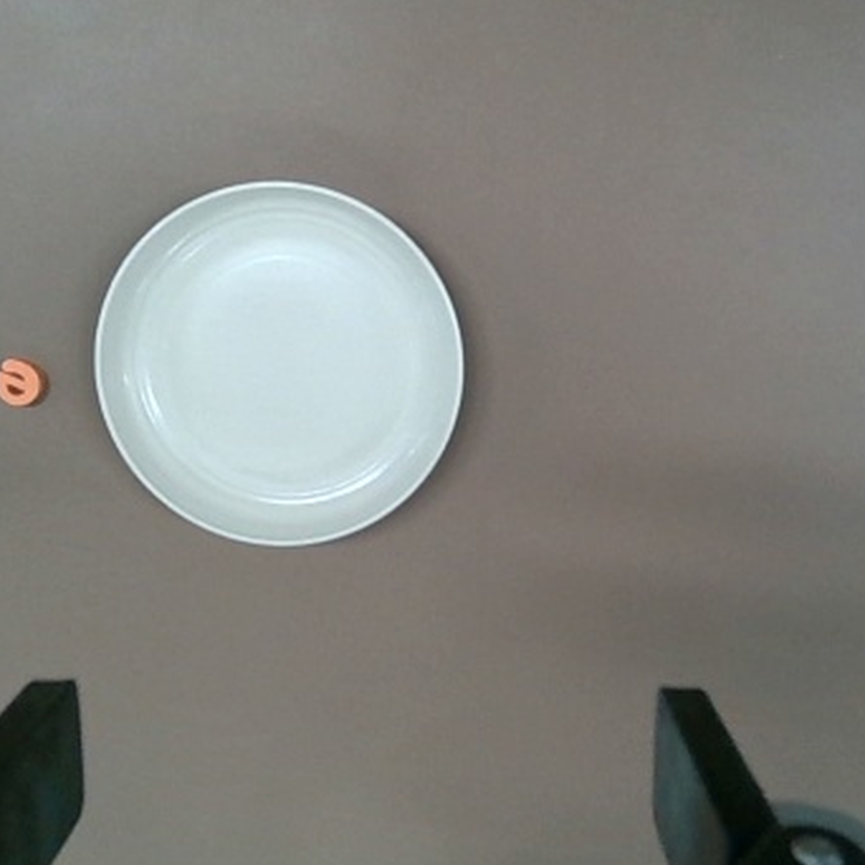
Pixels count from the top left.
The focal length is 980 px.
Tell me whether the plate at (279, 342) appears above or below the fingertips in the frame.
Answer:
The plate at (279, 342) appears above the fingertips in the frame.
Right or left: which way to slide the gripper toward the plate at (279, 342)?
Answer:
My answer: left.
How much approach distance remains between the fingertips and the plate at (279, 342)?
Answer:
Around 39 cm forward.
